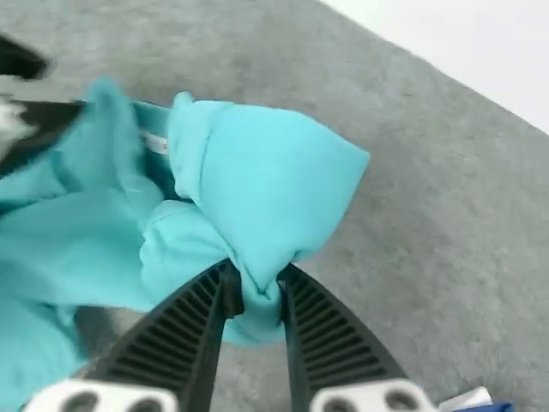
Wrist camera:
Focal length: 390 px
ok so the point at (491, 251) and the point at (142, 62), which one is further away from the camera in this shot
The point at (491, 251)
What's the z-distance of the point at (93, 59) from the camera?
Around 28.8 cm
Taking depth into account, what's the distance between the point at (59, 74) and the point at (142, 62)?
Around 5.9 cm
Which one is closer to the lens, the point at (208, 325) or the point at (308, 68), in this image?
The point at (208, 325)
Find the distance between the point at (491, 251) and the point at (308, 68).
Around 22.9 cm
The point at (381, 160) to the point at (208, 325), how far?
Around 26.6 cm
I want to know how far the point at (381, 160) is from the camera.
Around 33.4 cm
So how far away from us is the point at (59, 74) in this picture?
Around 28.1 cm
